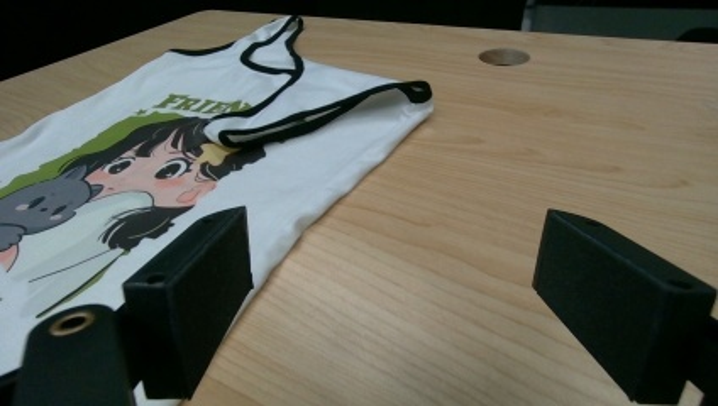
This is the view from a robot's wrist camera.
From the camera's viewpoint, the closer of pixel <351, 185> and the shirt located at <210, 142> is pixel <351, 185>.
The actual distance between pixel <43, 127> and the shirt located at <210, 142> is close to 17 centimeters.
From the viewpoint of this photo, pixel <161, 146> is 29 centimeters away.
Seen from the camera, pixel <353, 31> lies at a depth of 49 centimeters.
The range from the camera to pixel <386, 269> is 18 centimeters.
